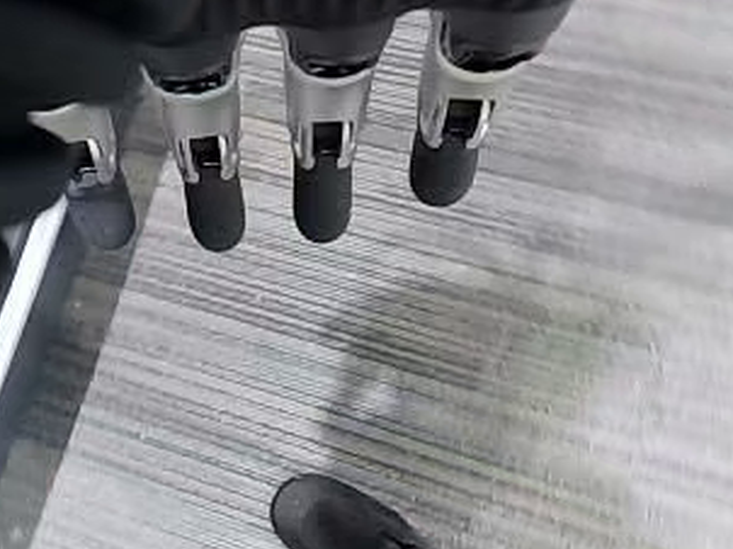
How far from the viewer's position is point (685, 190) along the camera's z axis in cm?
59.6

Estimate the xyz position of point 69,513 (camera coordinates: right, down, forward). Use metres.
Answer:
(-0.224, 0.182, 0.548)

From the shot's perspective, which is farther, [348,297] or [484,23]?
[348,297]

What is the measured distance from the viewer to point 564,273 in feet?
1.906

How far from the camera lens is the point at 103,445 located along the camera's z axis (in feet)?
1.837

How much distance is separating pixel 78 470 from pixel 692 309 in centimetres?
45.8

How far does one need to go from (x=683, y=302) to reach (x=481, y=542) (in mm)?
218

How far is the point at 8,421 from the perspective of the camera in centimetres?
55.2

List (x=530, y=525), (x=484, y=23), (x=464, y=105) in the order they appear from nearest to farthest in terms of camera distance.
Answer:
(x=484, y=23), (x=464, y=105), (x=530, y=525)

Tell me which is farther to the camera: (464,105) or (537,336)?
(537,336)

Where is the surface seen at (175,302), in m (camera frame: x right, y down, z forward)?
(-0.148, 0.022, 0.581)

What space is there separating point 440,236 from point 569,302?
0.101 meters

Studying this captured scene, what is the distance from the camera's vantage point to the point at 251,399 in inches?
22.26

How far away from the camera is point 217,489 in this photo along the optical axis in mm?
551

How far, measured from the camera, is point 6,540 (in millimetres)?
538

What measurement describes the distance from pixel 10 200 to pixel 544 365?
531mm

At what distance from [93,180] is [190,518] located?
17.87 inches

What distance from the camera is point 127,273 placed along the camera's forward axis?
587 mm

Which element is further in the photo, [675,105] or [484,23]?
[675,105]

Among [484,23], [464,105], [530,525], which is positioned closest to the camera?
[484,23]

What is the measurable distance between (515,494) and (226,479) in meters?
0.203

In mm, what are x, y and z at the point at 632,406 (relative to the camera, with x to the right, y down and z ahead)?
(178, 92, 559)

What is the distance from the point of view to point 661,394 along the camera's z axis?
562 millimetres
